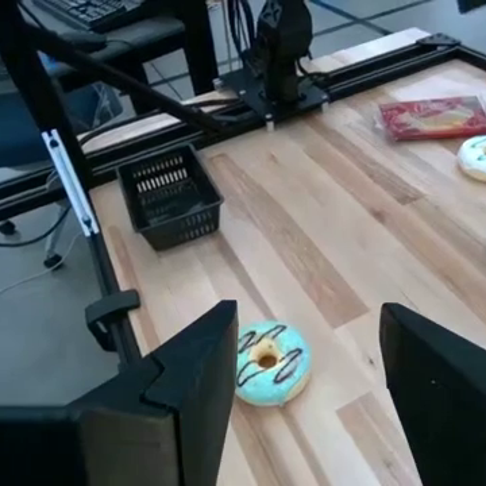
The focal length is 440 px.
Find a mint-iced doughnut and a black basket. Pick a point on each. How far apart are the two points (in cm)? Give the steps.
Mint-iced doughnut: at (273, 363), depth ≈ 40.4 cm
Black basket: at (174, 197), depth ≈ 62.8 cm
Gap in the image plane ≈ 22.6 cm
Depth gap = 62.8 - 40.4 = 22.4 cm
Straight-line distance = √(gap in the image plane² + depth gap²) = √(22.6² + 22.4²) = 31.8 cm
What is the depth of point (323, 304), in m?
0.48
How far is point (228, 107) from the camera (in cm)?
78.3
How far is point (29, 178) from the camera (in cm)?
69.2
